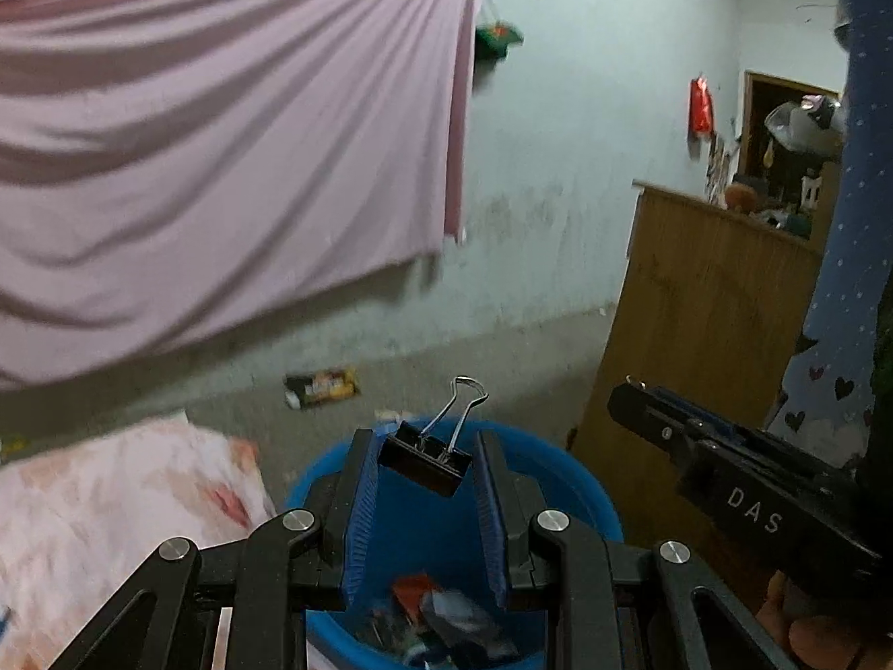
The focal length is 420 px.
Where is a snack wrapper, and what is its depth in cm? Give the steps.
Pixel: (322, 388)
Edge pixels: (285, 394), (357, 383)
Size in the image = sqrt((357 - 285)**2 + (394 - 383)**2) = 73 px
Physical size ~ 22.2 cm
Distance = focal length * physical size / size in the image = 420 * 22.2 / 73 = 127.7 cm
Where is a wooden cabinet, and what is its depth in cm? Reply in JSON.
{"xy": [702, 354], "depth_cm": 59.7}
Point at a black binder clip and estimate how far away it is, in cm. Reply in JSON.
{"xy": [424, 466], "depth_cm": 11.6}
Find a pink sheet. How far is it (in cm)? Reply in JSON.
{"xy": [163, 166], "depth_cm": 74.3}
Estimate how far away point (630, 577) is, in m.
0.059
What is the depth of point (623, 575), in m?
0.060
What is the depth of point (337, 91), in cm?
88.7
